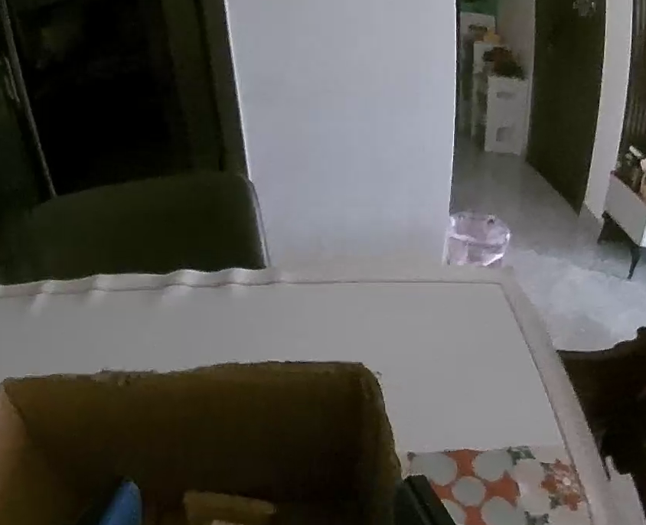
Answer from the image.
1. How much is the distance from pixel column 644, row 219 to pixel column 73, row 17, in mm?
around 2313mm
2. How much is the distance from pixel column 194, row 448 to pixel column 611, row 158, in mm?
around 2494mm
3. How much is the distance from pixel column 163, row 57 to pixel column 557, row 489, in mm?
around 1452mm
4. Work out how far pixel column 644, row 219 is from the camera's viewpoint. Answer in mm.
around 1757mm
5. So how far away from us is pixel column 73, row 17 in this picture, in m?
around 1.213m
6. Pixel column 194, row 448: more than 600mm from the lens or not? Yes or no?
no
